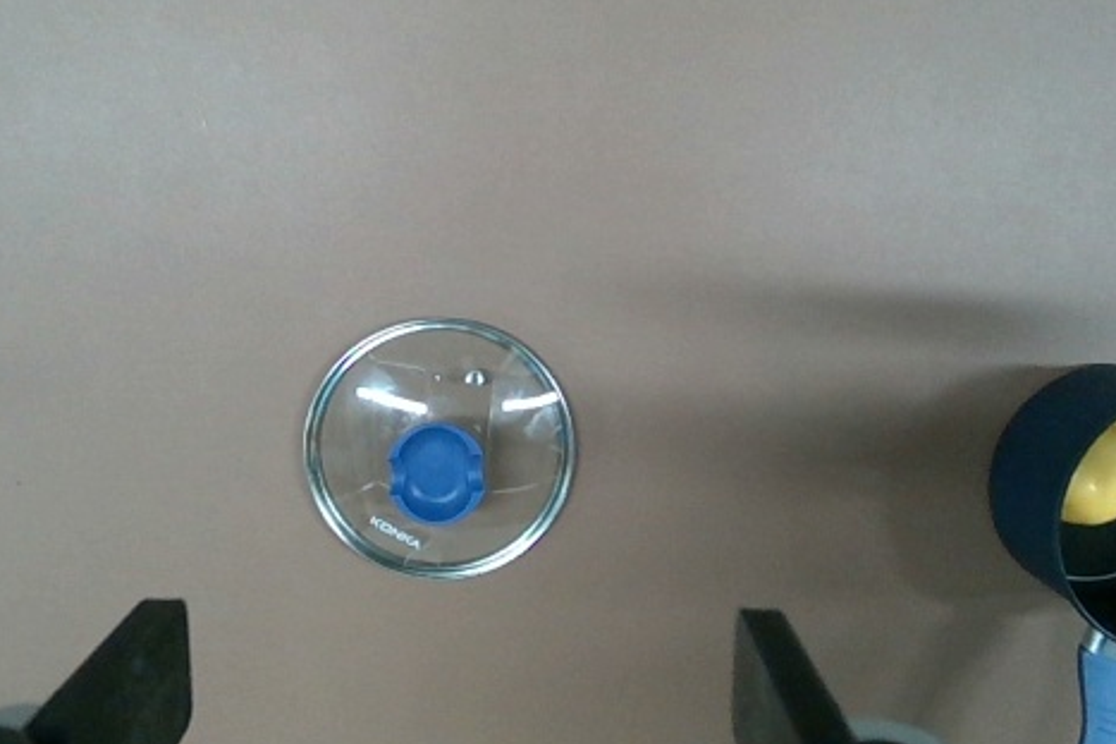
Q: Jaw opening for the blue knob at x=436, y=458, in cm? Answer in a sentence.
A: The blue knob at x=436, y=458 measures 5.3 cm across.
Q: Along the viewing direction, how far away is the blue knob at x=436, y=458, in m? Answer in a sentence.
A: The blue knob at x=436, y=458 appears at a camera distance of 0.536 m.
